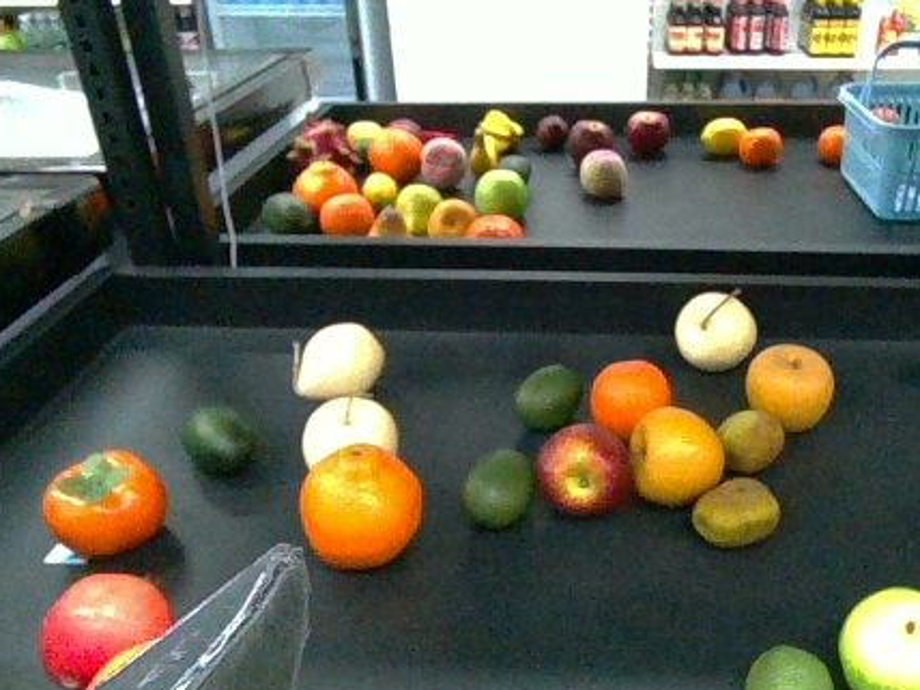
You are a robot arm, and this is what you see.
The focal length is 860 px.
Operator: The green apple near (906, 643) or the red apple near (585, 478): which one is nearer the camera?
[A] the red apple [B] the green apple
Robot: [B]
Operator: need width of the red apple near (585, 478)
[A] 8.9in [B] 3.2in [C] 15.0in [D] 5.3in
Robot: [B]
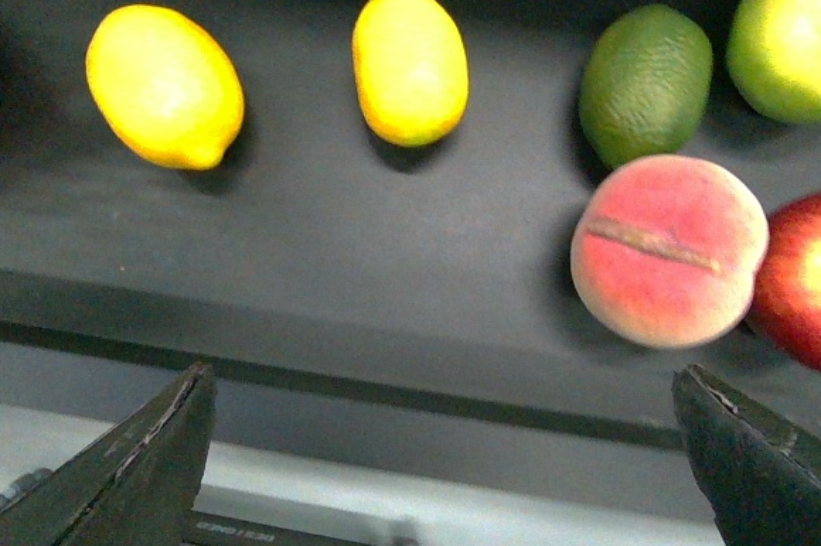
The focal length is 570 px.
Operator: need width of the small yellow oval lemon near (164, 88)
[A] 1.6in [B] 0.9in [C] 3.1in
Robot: [C]
